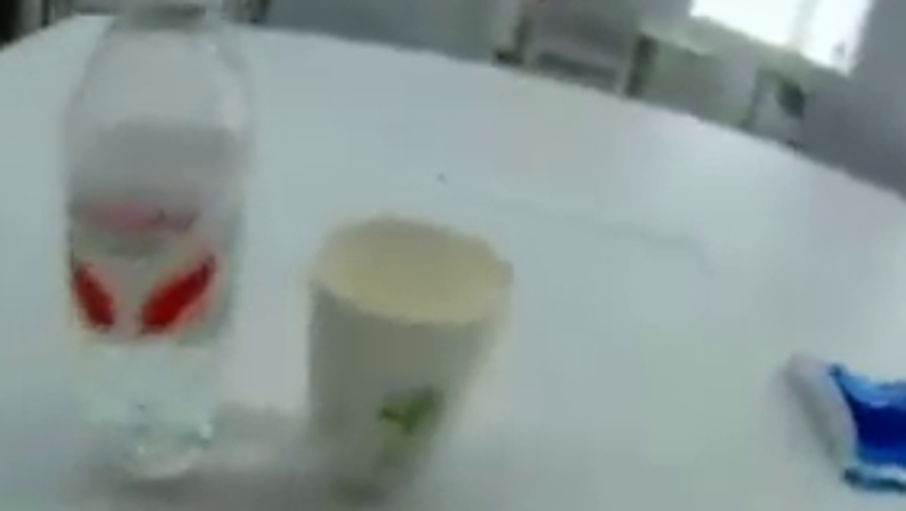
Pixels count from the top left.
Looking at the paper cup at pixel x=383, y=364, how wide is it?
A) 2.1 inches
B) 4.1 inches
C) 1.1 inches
A)
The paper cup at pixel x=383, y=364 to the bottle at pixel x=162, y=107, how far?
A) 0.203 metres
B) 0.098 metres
B)
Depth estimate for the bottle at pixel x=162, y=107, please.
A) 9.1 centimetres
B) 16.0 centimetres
B)
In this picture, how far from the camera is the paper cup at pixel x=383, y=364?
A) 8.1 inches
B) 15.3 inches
A)
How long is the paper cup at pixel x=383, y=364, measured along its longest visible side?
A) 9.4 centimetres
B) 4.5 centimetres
A)
